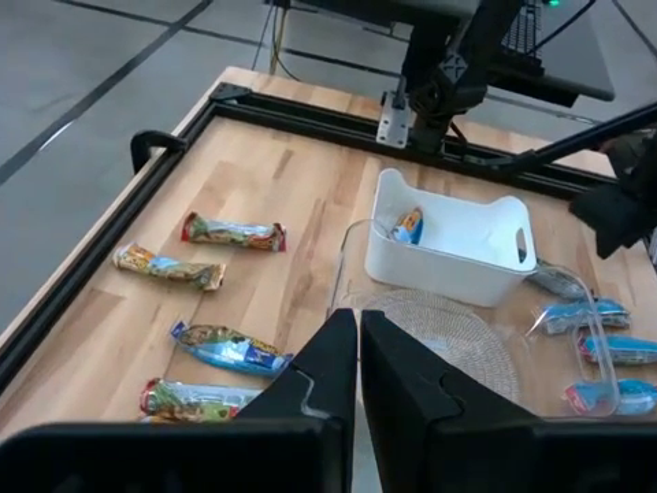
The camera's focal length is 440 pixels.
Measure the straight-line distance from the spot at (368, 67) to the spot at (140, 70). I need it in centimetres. 141.4
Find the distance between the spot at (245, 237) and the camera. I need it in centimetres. 55.4
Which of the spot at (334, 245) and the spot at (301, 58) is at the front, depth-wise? spot at (334, 245)
